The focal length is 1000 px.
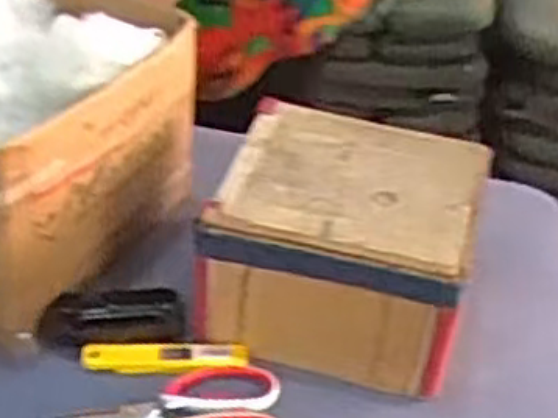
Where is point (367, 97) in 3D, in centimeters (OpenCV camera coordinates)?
(17.3, -22.0, 200.7)

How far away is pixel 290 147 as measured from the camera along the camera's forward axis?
2.904 ft

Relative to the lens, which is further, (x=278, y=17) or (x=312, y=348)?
(x=278, y=17)

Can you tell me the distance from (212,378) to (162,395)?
0.045 metres

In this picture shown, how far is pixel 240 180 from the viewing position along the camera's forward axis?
0.844 meters

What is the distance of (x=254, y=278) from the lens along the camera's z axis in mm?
799

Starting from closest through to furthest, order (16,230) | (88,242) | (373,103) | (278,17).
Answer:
1. (16,230)
2. (88,242)
3. (278,17)
4. (373,103)

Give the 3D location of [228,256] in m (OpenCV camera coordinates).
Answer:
(-0.040, 0.038, 0.795)

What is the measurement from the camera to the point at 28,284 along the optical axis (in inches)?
31.44

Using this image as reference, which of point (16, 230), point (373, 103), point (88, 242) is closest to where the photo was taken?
point (16, 230)

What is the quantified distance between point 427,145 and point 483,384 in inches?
8.62

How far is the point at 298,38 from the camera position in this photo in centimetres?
125.4

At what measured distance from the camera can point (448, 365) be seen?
806 millimetres

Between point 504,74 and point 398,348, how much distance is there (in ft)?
4.288

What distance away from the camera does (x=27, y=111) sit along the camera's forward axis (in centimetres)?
81.2

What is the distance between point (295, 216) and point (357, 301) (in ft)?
0.296

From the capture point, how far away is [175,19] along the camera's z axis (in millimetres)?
937

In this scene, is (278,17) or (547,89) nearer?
(278,17)

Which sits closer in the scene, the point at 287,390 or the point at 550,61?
the point at 287,390

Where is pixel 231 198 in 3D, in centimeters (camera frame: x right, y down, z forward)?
(-4.0, -0.8, 83.3)

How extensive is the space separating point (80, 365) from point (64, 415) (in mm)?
58

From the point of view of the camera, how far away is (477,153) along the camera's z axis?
0.970m

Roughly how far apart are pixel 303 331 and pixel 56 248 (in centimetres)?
21.3
